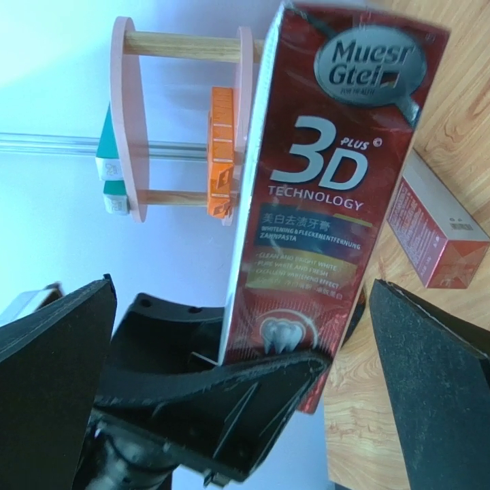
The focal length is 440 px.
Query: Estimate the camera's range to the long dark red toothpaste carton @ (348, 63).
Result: Around 4.5 inches
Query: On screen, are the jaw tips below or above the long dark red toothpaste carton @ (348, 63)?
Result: Below
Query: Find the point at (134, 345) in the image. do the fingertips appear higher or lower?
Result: Higher
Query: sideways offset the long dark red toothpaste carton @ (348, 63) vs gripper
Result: Right 1.1 inches
